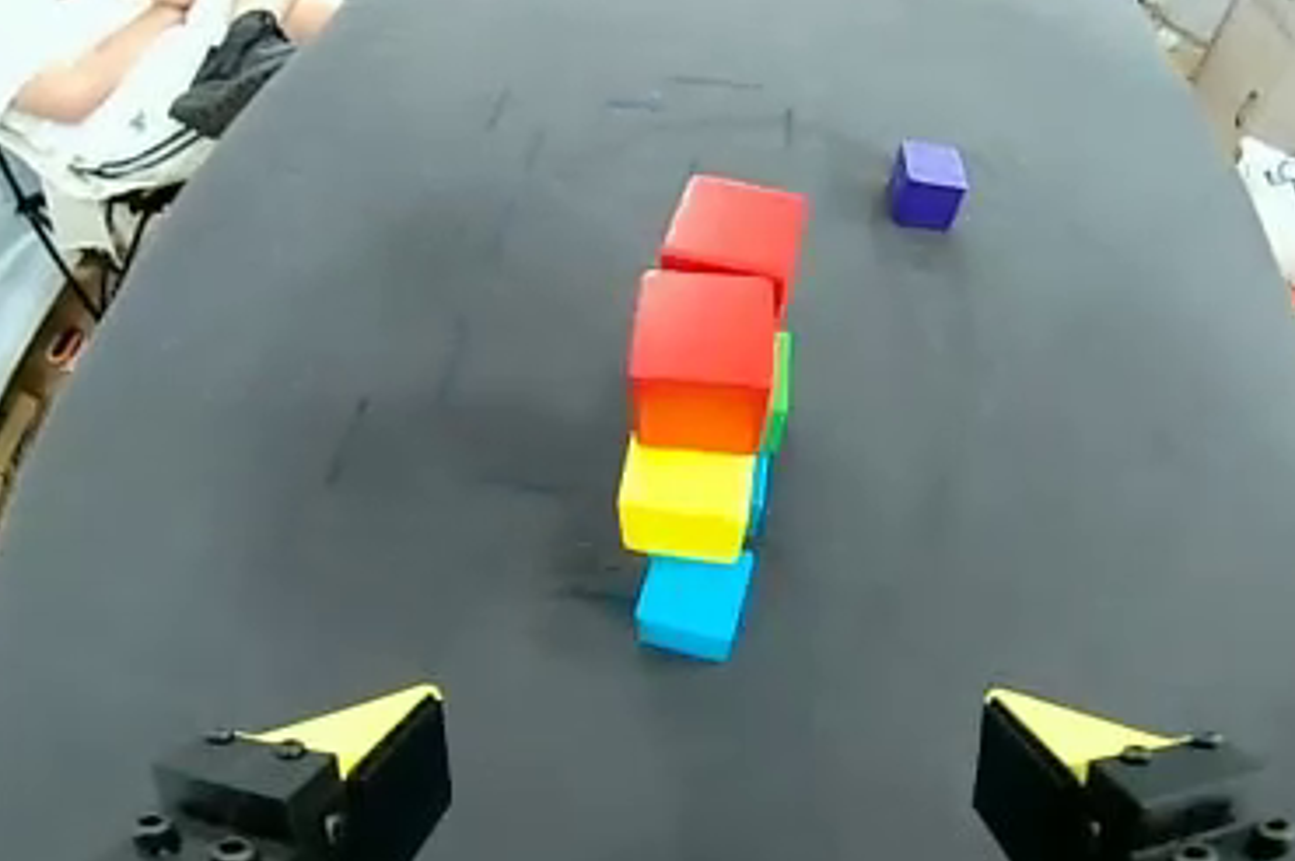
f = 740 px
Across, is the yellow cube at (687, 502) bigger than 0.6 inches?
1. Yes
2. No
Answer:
1
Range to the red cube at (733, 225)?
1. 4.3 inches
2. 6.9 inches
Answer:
2
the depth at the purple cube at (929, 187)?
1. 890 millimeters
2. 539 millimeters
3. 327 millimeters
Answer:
3
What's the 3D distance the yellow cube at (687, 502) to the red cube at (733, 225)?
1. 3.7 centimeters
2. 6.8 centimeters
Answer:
2
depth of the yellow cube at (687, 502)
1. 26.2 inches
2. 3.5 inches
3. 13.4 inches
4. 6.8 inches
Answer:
4
